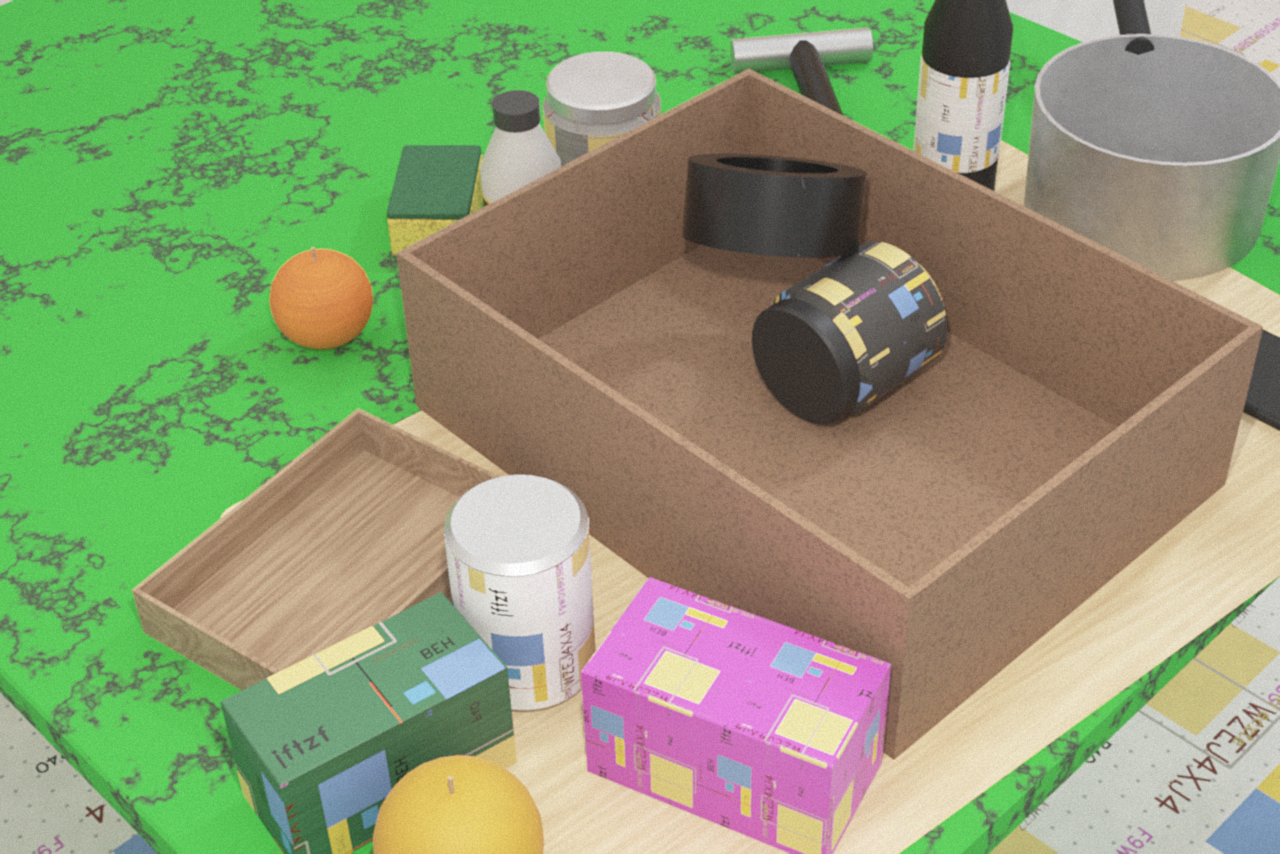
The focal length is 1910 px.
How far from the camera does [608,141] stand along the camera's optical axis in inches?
49.62

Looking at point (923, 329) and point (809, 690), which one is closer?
point (809, 690)

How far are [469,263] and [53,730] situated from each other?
37.0 centimetres

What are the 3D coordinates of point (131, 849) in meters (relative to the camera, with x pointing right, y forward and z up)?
(-0.480, 1.801, -0.399)

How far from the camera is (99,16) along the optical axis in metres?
1.611

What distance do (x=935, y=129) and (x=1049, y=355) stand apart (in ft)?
0.683

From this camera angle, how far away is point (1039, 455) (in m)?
1.161

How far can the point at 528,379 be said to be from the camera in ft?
3.569

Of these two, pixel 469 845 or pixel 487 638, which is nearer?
pixel 469 845

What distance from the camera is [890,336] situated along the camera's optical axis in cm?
114.7

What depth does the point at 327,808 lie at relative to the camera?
0.922 metres

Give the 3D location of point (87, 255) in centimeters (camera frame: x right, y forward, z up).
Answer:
(-39.0, 134.8, 12.1)

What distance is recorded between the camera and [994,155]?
133.4 cm

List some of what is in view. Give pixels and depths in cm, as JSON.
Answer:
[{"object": "can", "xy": [525, 582], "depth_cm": 95.2}]

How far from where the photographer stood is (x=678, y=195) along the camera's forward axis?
4.233 feet

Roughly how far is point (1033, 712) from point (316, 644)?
39.2cm

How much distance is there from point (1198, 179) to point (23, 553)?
2.532 ft
